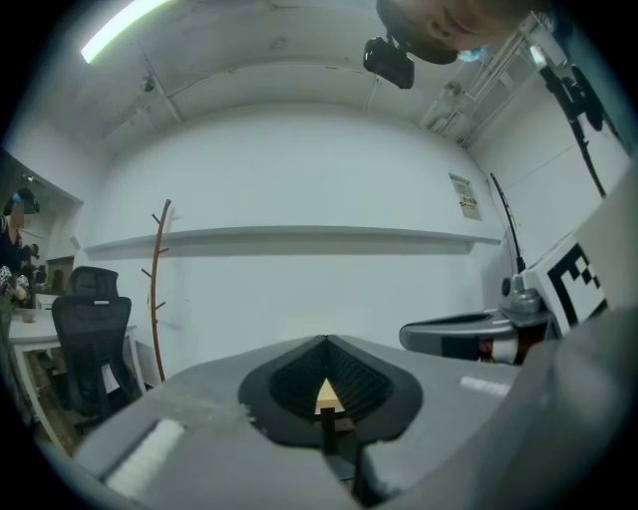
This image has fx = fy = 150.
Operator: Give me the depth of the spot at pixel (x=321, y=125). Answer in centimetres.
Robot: 113.6
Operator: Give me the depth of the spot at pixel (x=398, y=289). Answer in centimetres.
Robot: 104.4
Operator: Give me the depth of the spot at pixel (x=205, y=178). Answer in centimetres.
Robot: 91.7
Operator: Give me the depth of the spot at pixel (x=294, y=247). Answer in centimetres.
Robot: 102.4
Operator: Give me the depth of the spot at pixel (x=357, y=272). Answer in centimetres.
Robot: 103.6
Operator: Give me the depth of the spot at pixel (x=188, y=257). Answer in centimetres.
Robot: 92.9
